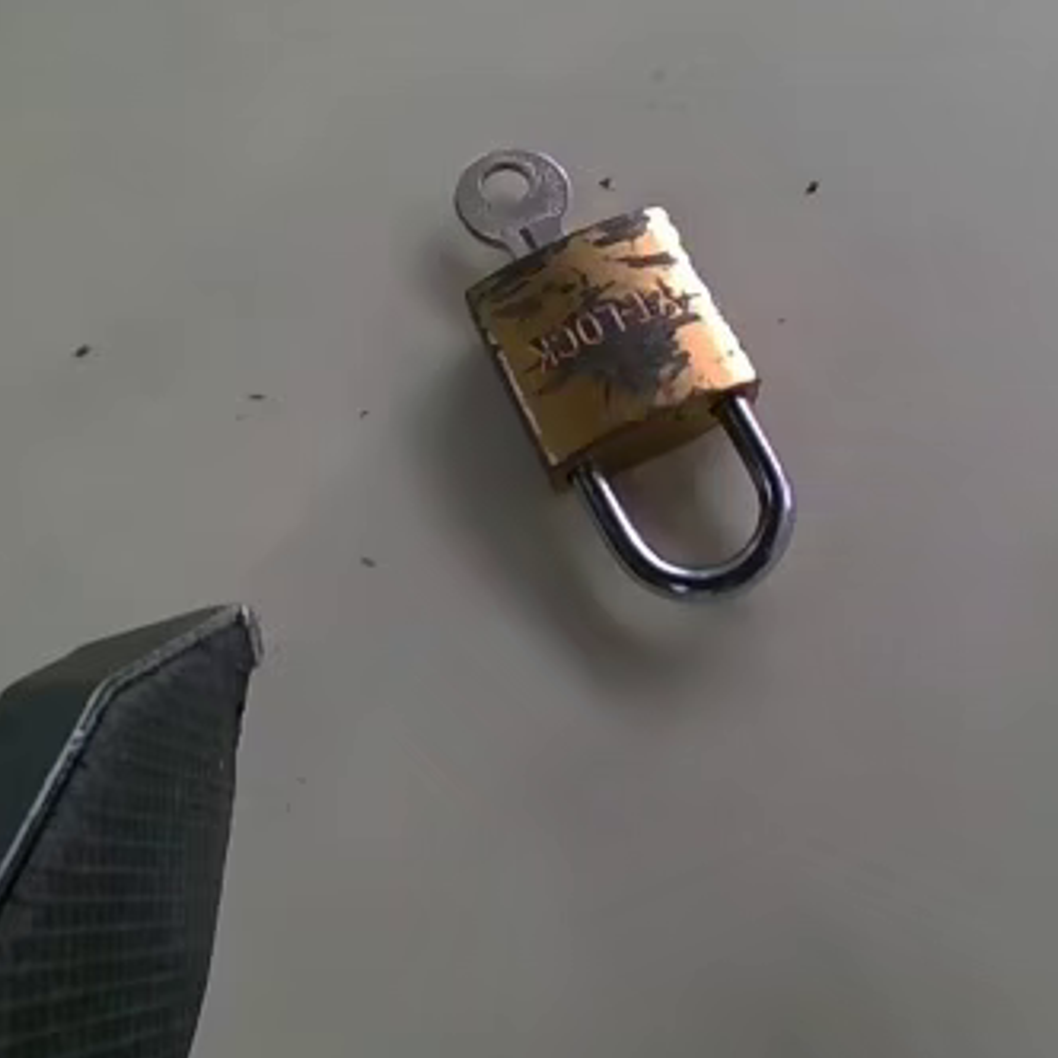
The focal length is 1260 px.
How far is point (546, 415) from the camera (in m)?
0.133
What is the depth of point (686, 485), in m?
0.137
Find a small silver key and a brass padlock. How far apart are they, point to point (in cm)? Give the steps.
Small silver key: pixel (514, 195), depth ≈ 15.2 cm
Brass padlock: pixel (619, 364), depth ≈ 13.3 cm
Offset in the image plane ≈ 2.7 cm
Depth offset = 15.2 − 13.3 = 1.9 cm
Straight-line distance = √(offset in the image plane² + depth offset²) = √(2.7² + 1.9²) = 3.3 cm
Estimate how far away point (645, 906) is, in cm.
11.5
